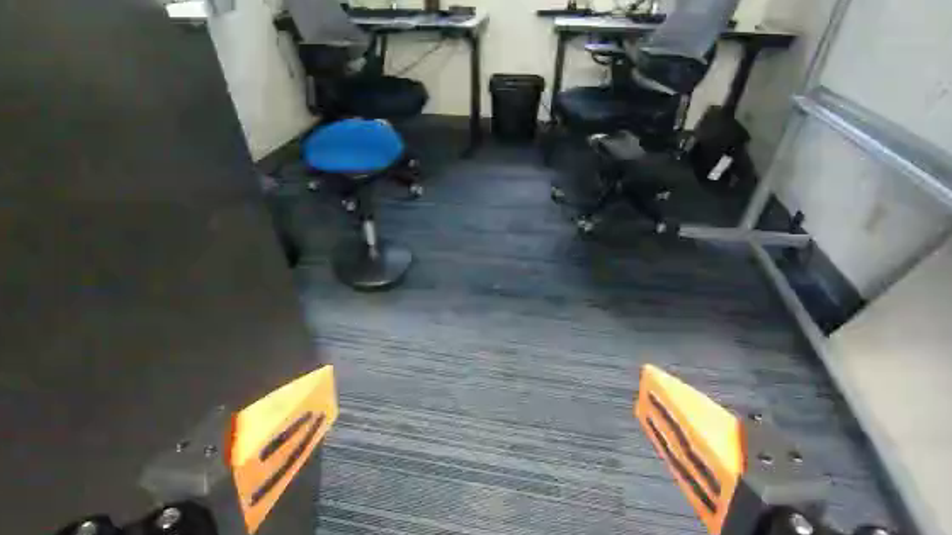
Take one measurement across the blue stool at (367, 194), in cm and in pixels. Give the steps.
Real span ≈ 60.7 cm
Opposite edges: (346, 120), (393, 285)
Span in the image = sqrt((393 - 346)^2 + (285 - 120)^2) = 172 px
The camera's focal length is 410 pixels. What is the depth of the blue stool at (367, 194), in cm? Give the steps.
Distance = focal length * real span / span in the image = 410 * 60.7 / 172 = 144.7 cm
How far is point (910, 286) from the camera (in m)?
1.098
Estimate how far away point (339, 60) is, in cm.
181.1
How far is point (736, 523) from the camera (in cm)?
11.5
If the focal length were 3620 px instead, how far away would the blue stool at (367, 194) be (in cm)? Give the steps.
Distance = focal length * real span / span in the image = 3620 * 60.7 / 172 = 1277.5 cm
